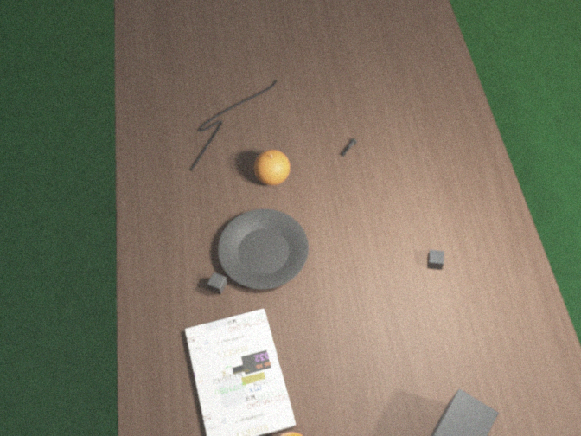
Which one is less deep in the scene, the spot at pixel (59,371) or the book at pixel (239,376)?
the book at pixel (239,376)
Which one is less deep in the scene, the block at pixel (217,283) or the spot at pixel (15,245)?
the block at pixel (217,283)
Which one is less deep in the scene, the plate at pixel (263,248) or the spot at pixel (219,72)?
the plate at pixel (263,248)
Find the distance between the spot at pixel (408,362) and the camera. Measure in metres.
1.24 metres
